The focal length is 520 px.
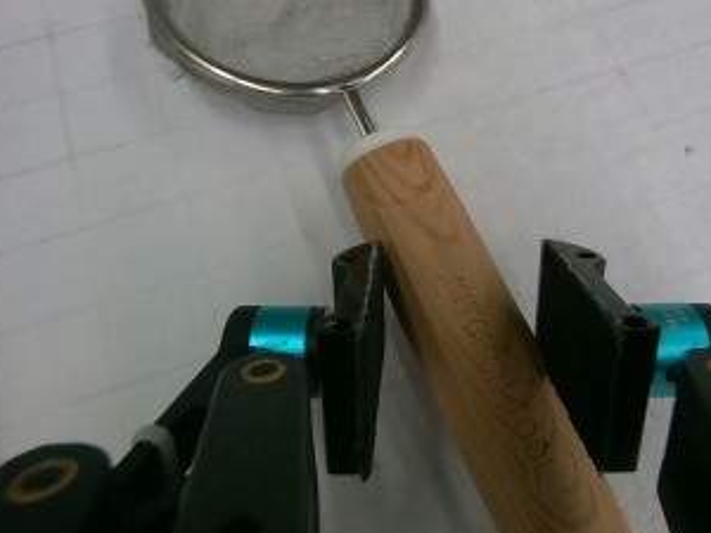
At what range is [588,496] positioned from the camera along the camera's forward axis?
7.8 centimetres

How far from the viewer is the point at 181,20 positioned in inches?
5.69

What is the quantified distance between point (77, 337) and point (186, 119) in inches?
2.29

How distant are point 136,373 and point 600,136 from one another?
0.125m

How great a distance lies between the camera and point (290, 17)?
144 millimetres

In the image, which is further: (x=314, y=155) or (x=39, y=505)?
(x=314, y=155)

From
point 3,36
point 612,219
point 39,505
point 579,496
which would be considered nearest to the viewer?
point 39,505

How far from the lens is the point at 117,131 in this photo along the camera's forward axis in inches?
5.33

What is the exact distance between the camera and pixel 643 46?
5.32 inches

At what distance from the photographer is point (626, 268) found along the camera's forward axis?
4.57 inches

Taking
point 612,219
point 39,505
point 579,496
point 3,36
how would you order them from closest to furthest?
point 39,505 < point 579,496 < point 612,219 < point 3,36

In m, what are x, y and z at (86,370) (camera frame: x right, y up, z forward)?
(-0.057, -0.022, 0.117)

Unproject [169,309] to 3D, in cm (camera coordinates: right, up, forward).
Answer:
(-4.1, -1.0, 12.0)

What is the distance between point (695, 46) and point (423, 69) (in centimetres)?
7.8

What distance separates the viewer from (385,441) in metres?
0.108

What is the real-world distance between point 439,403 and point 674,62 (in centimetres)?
11.5

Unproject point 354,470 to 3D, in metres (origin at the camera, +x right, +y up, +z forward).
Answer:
(0.000, -0.029, 0.072)

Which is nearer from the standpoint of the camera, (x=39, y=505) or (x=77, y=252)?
(x=39, y=505)

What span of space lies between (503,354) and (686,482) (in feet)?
0.106

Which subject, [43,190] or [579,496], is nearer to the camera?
[579,496]

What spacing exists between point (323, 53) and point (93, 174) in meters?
0.065

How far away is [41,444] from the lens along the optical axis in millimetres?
113

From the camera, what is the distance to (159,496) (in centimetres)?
6.5
